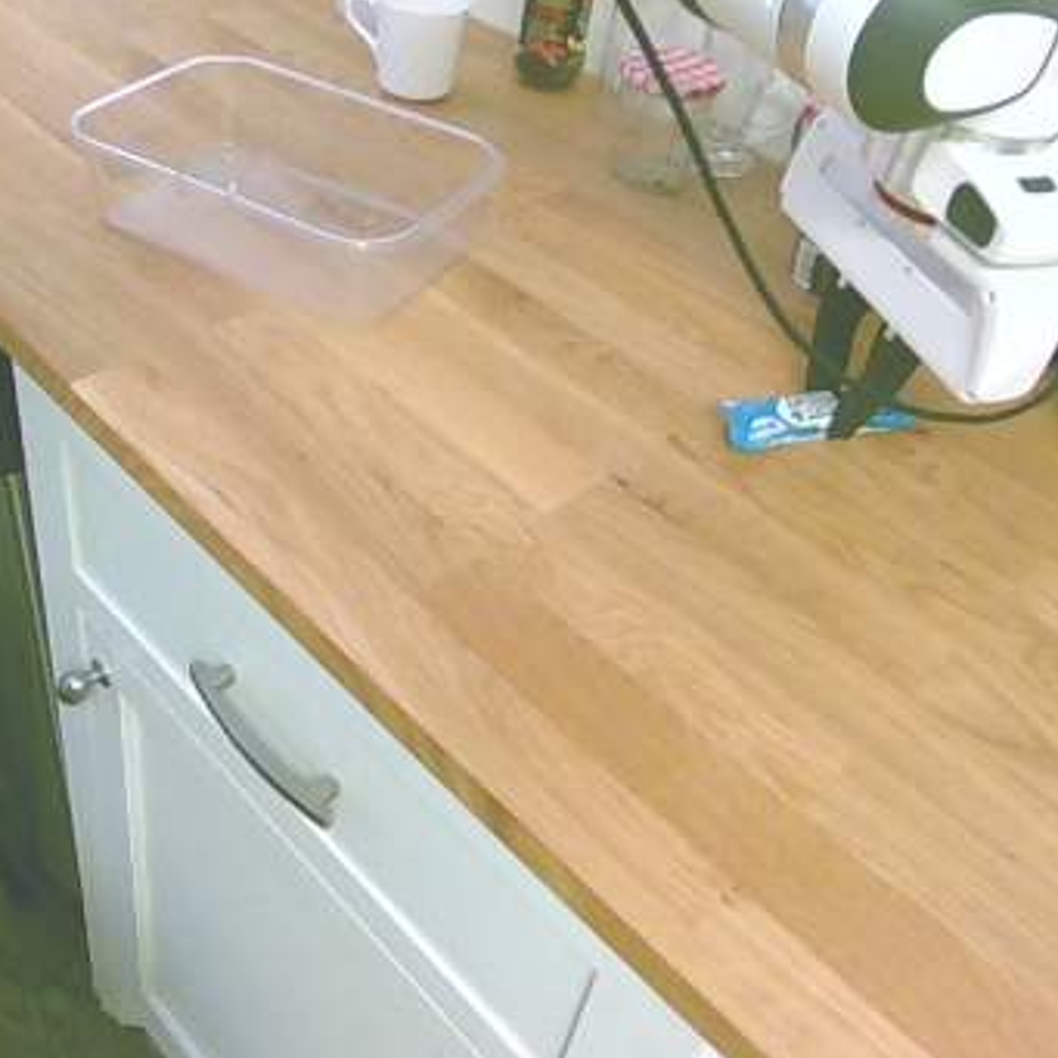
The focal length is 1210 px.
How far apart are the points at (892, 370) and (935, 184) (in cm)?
12.1
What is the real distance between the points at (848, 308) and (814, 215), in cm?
5.8
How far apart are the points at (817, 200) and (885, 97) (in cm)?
20.7
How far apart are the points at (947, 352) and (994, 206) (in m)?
0.086
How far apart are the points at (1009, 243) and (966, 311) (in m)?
0.055
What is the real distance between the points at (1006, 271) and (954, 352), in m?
0.056
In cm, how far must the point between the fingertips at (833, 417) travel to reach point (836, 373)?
2.7
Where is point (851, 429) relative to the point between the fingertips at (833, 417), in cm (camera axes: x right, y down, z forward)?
0.0, 0.7, -3.3
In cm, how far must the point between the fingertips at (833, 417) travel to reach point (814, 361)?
3.7
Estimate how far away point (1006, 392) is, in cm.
60.0
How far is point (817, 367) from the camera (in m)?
0.733
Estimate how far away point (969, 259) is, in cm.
58.5
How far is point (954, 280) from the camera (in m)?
0.612
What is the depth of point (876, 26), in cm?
48.8
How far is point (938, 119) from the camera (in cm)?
51.1
